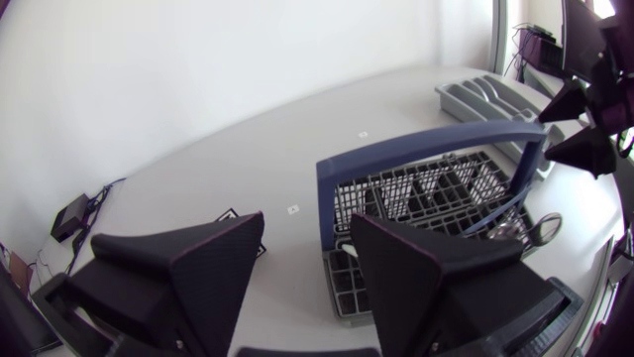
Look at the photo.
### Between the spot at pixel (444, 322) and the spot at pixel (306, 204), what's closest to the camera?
The spot at pixel (444, 322)

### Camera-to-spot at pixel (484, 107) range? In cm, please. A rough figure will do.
42 centimeters

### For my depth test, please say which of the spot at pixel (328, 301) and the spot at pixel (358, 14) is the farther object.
The spot at pixel (358, 14)

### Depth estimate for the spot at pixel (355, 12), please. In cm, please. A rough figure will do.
58 centimeters

